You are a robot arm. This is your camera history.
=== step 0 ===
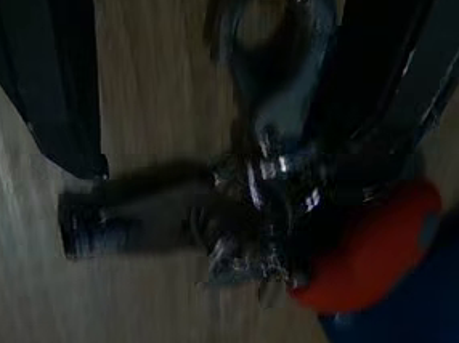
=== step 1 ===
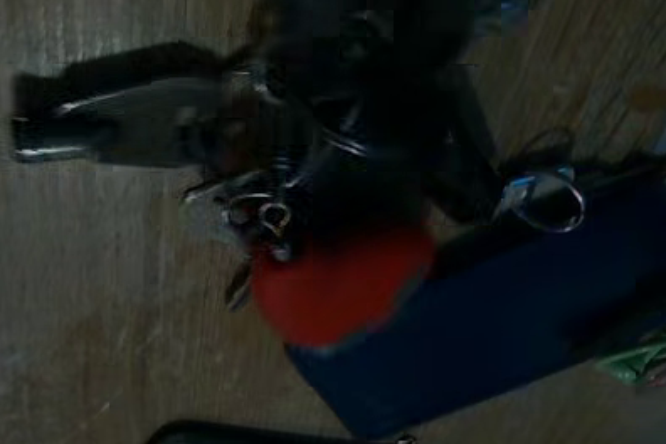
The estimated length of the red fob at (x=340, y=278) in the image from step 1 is 0.037 m.
